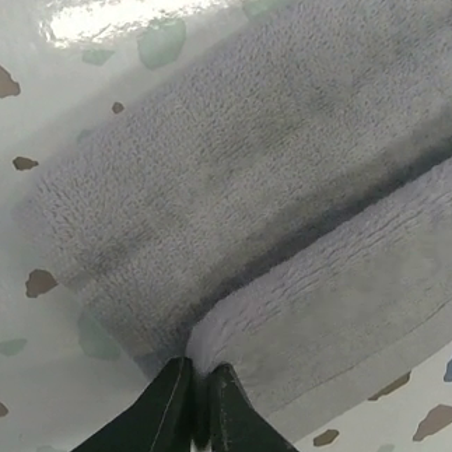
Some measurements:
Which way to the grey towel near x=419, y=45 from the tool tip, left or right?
Right
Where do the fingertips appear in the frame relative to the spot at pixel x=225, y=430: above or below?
Above
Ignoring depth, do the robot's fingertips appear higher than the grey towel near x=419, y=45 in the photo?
No
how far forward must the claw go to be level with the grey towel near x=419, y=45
0.082 meters
